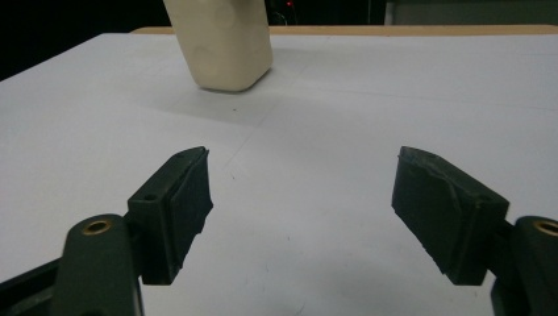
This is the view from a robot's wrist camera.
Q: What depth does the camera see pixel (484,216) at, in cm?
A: Roughly 6.9 centimetres.
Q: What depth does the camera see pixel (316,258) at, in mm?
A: It's about 161 millimetres away.
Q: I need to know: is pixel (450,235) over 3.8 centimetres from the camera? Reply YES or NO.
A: YES.
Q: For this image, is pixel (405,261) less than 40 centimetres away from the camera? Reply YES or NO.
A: YES.
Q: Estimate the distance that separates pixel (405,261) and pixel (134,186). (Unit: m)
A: About 0.204 metres.
